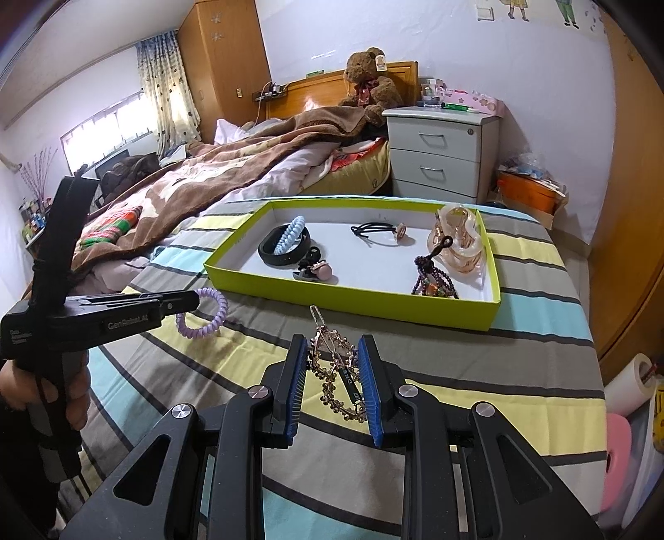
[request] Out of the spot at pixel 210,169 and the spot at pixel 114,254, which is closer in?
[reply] the spot at pixel 114,254
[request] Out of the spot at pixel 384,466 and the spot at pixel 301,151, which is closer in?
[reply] the spot at pixel 384,466
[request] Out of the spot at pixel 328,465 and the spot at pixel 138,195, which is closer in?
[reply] the spot at pixel 328,465
